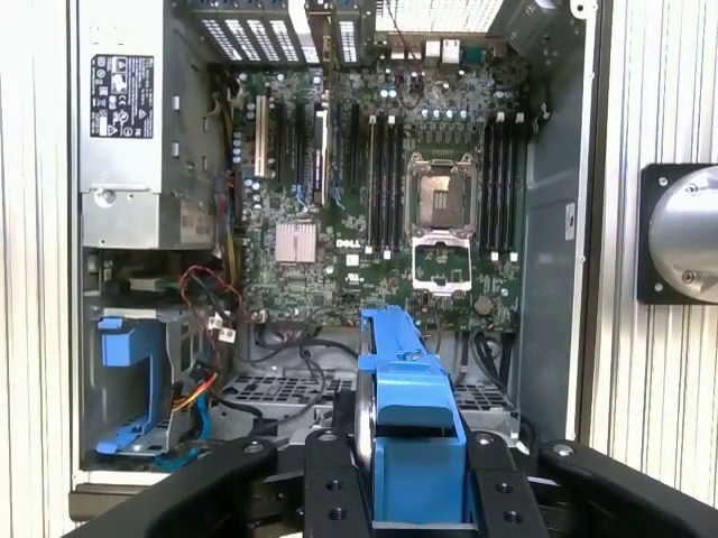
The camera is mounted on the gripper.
- Which has the larger depth value, the motherboard at column 381, row 191 or the disk at column 410, row 391?
- The motherboard.
- Which has the larger depth value, the surface at column 329, row 476 or the surface at column 439, row 278?
- The surface at column 439, row 278.
